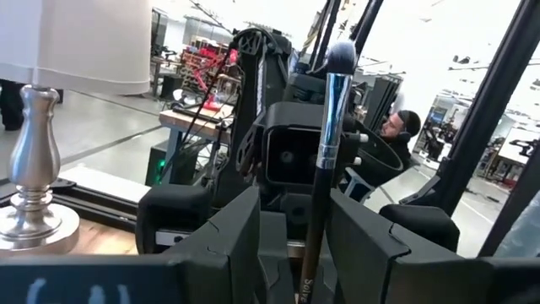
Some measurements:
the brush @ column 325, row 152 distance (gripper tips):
0.028 m
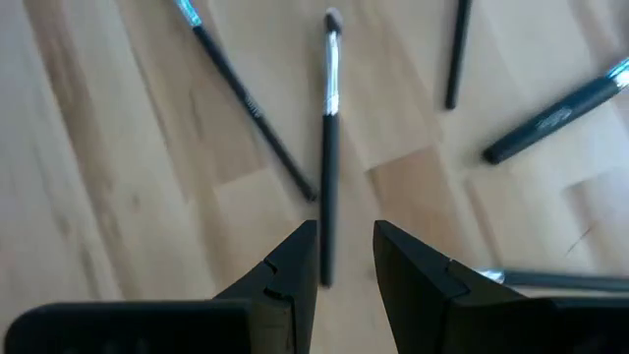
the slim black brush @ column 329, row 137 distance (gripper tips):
0.059 m
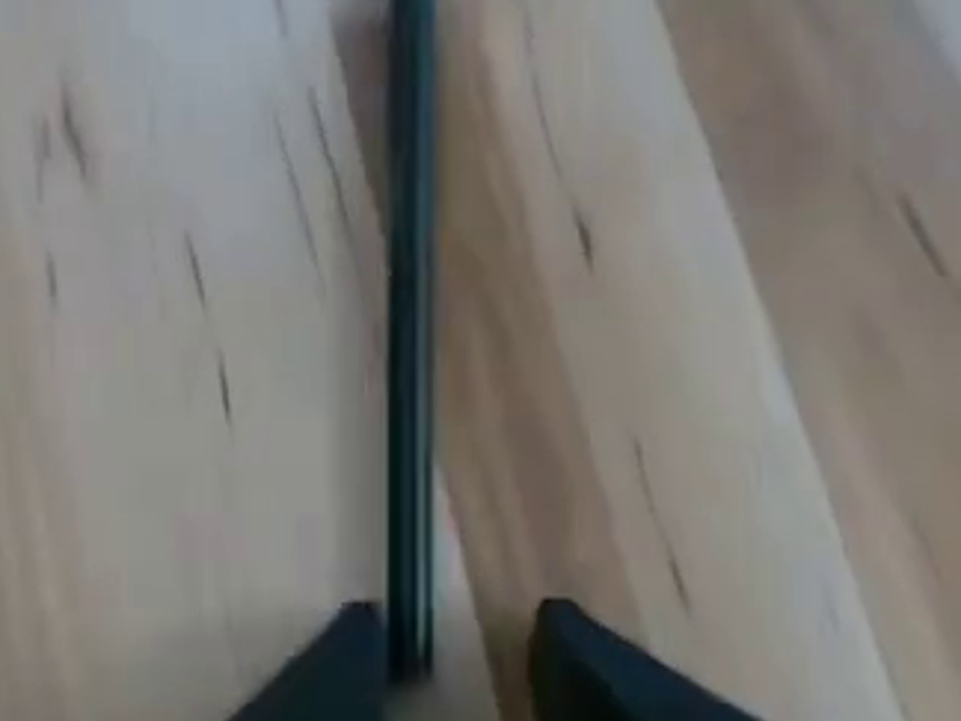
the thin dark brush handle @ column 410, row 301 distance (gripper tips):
0.042 m
